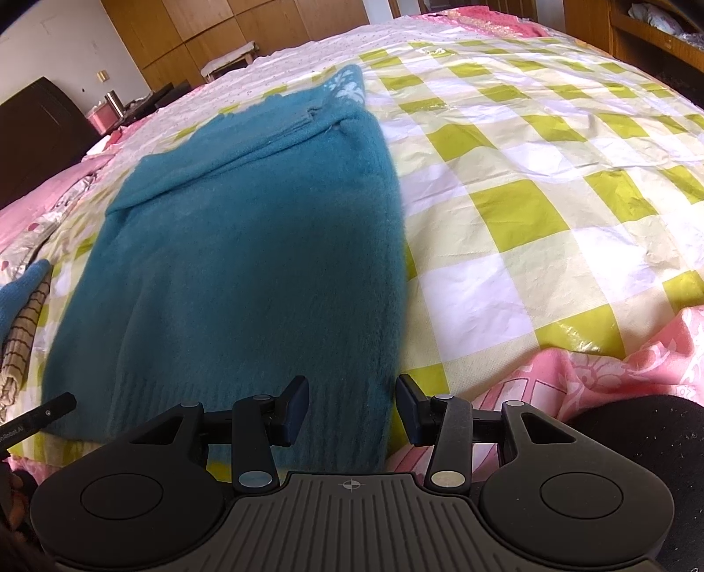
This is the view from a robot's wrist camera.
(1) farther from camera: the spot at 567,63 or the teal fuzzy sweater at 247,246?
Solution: the spot at 567,63
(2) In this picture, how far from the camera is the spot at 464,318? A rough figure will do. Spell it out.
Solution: one hundred eighty-one millimetres
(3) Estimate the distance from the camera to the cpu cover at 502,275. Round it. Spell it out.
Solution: no cpu cover in this image
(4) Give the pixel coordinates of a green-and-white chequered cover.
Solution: 528,198
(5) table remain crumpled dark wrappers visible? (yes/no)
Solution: no
